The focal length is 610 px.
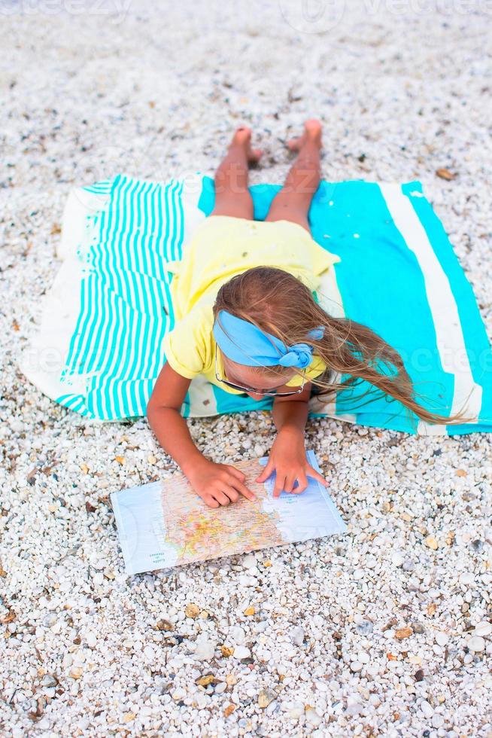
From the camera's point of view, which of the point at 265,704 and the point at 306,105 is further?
the point at 306,105

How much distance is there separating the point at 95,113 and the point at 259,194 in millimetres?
1564

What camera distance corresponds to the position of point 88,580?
7.25 feet

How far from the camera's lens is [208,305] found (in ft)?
8.13

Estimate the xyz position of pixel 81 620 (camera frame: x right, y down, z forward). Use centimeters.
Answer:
(-57, 87, 212)

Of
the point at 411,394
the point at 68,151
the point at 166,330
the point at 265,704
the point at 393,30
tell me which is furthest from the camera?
the point at 393,30

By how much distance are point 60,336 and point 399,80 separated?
11.0ft

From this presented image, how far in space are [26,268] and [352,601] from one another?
2321 millimetres

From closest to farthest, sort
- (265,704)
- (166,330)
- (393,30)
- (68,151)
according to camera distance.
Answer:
(265,704), (166,330), (68,151), (393,30)

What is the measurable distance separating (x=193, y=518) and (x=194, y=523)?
19 millimetres

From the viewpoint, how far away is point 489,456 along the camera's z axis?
261cm

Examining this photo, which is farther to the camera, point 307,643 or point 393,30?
point 393,30

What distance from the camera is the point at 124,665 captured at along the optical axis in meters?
2.03

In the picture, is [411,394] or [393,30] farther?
[393,30]

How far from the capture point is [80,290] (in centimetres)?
310

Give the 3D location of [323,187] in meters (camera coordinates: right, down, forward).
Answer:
(0.46, -1.07, 3.63)

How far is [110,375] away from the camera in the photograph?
2785 millimetres

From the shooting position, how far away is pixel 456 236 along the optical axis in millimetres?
3500

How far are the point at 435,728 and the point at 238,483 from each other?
1.03 metres

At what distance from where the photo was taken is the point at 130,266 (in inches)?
125

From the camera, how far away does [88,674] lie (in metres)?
2.02

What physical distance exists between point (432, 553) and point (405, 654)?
0.40 metres

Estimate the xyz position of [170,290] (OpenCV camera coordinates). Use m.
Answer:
(-0.38, -0.39, 3.07)
